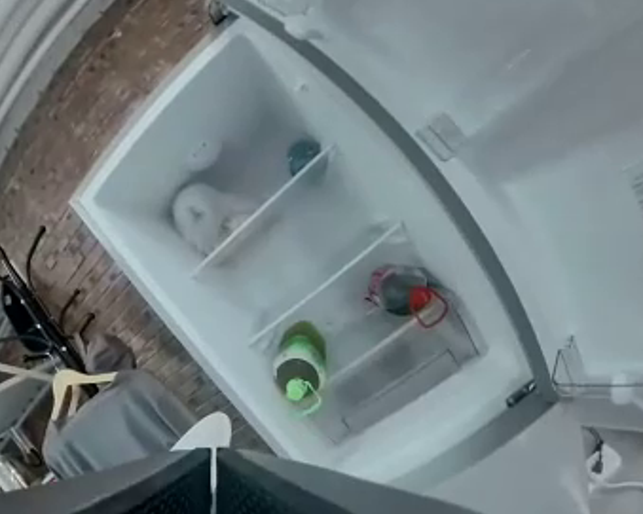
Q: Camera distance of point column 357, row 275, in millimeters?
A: approx. 868 millimeters
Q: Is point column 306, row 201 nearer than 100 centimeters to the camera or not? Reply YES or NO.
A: YES
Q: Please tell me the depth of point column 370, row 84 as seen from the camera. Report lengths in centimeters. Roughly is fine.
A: approx. 35 centimeters
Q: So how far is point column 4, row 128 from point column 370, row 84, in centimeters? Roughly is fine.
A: approx. 170 centimeters
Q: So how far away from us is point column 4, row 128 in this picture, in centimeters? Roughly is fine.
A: approx. 84 centimeters
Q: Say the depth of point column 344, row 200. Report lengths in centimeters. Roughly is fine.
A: approx. 85 centimeters
